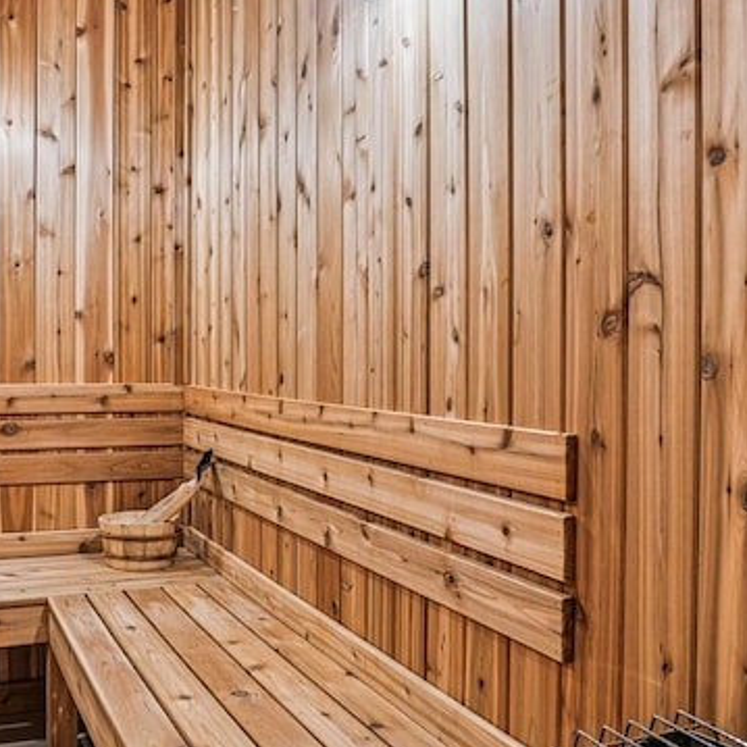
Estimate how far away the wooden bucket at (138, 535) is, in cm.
324.0
